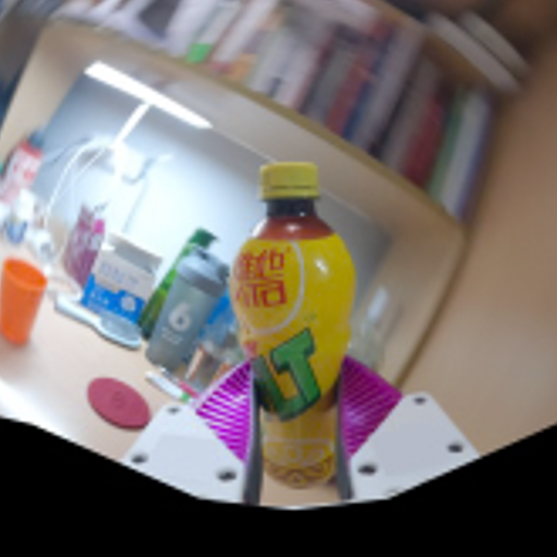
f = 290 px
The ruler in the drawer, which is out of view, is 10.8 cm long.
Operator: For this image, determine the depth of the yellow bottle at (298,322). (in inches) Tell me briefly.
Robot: Approximately 4.0 in.
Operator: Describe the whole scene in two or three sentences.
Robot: A wide-angle view looks over a light wooden desk with a shelf of books above it and a bright lamp at the back left. Cups, bottles and other small items stand on the left side of the desk, along with a round dark red disc lying flat. In front, a gripper with white plates and purple fingers is closed around a yellow-labelled drink bottle.
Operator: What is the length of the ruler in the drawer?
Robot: 10.8 cm
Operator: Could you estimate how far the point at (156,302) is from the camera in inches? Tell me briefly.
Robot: 21.5 in or so.
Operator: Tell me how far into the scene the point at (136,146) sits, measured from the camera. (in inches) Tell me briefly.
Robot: About 26.4 in from the camera.
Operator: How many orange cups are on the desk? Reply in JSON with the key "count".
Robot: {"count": 1}
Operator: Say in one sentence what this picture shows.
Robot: A gripper with purple ribbed fingers holds a drink bottle with a yellow cap above a cluttered desk.
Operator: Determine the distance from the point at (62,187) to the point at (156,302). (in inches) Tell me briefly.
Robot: 19.1 in
